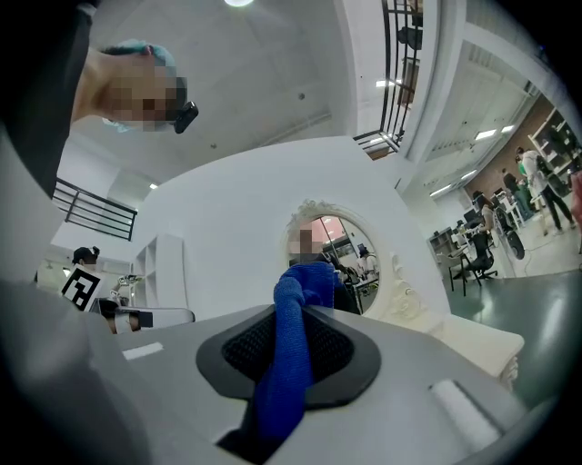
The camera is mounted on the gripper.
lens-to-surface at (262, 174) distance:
39.0 inches
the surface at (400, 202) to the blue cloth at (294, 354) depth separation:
22.4 inches
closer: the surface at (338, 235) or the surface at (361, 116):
the surface at (338, 235)
